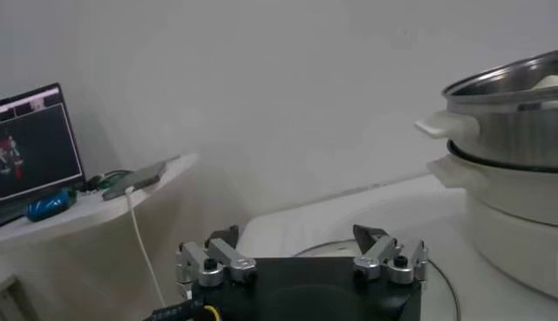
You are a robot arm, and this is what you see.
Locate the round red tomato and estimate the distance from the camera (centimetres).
The camera can't see the round red tomato from here.
what depth is the steamer at
No need to be exact.
about 26cm
Tell me how far into the scene point (512, 201) sits, measured from the camera. No need to be exact.
about 28cm
Is point (515, 137) nearer the camera than point (471, 252), or is it the reverse?
point (515, 137)
At which pixel can you see a lit screen, and how far away, in centimetres?
(35, 144), 70cm
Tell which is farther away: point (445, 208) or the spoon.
This image doesn't seem to have a spoon in it.
